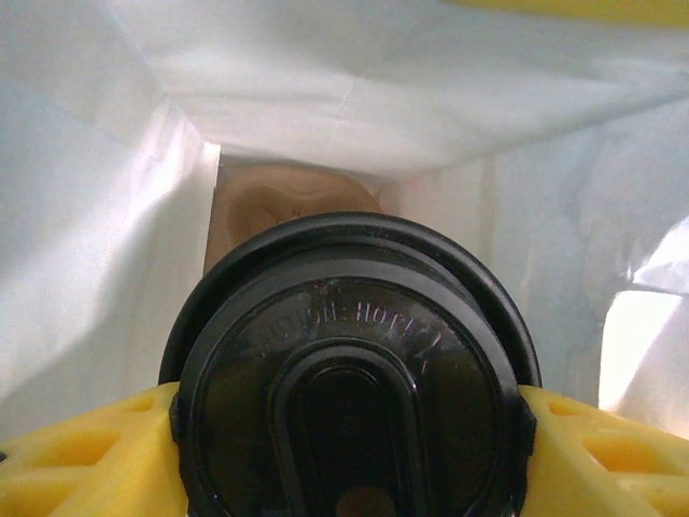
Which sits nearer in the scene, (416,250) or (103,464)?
(103,464)

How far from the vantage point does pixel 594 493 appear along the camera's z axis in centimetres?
5.8

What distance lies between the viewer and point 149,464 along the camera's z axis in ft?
0.226

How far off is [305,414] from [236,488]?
0.019 meters

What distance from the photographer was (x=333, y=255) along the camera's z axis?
0.079m

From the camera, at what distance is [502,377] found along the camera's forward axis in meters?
0.079

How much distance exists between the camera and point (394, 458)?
7.8cm

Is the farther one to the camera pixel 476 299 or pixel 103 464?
pixel 476 299

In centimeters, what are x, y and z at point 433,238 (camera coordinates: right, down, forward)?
(1.9, -0.4, 8.9)

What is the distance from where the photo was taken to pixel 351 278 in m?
0.076

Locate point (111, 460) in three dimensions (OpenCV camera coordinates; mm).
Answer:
(-35, 31, 63)

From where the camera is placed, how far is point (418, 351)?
0.258ft

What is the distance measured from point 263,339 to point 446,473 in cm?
4.3

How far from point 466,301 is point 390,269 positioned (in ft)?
0.056

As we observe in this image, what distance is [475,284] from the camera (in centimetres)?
9.1

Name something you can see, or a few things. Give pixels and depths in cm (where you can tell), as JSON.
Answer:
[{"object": "white paper bag", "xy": [377, 97]}, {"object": "brown cardboard carrier", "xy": [291, 199]}, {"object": "takeout coffee", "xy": [350, 355], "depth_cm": 7.8}]

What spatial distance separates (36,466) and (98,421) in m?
0.012
